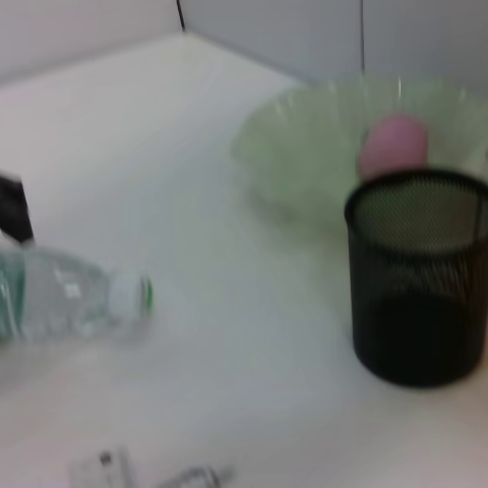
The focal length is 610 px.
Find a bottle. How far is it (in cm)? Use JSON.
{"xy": [33, 294], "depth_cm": 39.5}
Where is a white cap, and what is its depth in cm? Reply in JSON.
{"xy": [130, 289], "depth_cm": 38.6}
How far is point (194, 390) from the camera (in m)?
0.370
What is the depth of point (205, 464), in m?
0.330
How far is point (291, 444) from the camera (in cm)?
33.4
